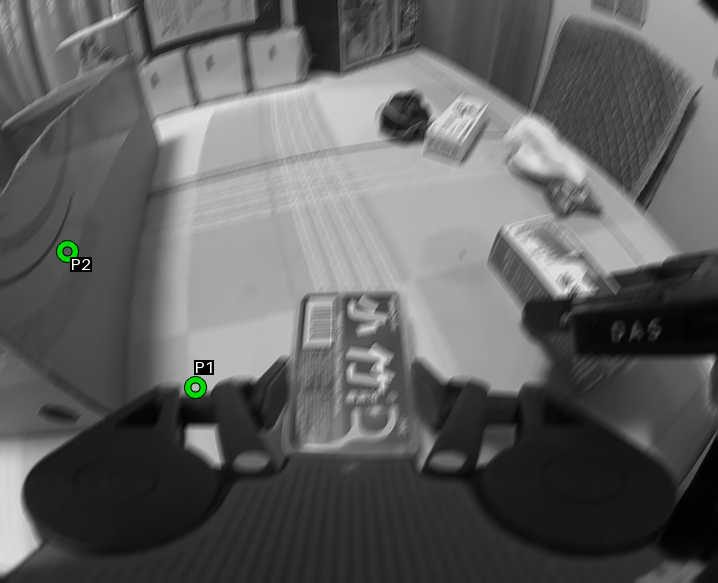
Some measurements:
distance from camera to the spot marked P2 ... 12.8 centimeters.
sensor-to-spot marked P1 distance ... 16.7 centimeters.
